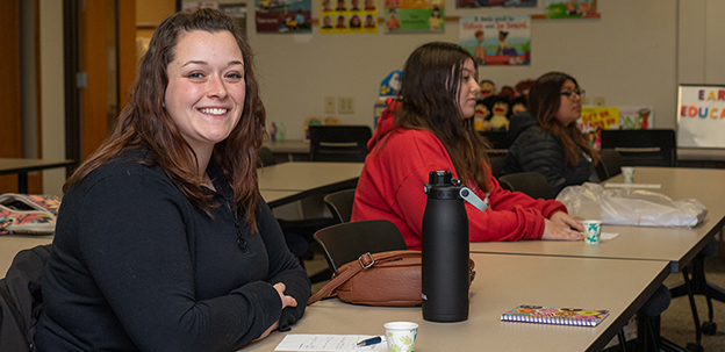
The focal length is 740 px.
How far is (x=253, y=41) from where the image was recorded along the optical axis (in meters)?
6.66

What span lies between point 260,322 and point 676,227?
164 cm

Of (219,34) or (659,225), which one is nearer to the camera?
(219,34)

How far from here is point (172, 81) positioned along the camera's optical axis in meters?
1.27

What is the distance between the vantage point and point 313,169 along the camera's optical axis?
4.38 m

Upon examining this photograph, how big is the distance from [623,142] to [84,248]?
4.55 m

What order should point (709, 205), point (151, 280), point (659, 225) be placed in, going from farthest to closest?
point (709, 205) → point (659, 225) → point (151, 280)

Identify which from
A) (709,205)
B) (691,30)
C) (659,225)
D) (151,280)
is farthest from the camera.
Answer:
(691,30)

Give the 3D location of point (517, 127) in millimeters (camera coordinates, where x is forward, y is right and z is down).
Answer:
(3986, 834, -262)

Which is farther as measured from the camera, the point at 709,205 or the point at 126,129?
the point at 709,205

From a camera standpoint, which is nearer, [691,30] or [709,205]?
[709,205]

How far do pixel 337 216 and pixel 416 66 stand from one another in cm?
54

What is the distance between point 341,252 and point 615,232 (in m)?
0.99

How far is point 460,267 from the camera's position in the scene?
130cm

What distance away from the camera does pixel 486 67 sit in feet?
19.8

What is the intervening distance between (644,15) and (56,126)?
198 inches

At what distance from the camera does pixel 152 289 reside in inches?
42.8

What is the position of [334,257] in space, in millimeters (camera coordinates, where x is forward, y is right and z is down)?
(1757, -67, 193)

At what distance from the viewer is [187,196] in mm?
1230

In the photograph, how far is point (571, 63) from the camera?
230 inches

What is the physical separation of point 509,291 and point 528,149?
233 cm

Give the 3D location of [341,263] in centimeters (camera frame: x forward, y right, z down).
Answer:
(179, -5, 21)

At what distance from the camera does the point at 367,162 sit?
7.50ft
